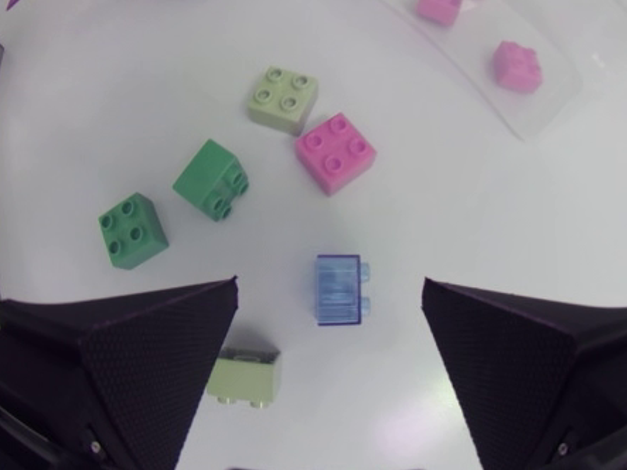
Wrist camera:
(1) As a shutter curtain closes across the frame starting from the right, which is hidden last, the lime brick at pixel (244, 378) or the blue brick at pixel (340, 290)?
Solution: the lime brick
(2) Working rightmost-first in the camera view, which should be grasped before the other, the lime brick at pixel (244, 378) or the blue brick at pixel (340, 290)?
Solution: the blue brick
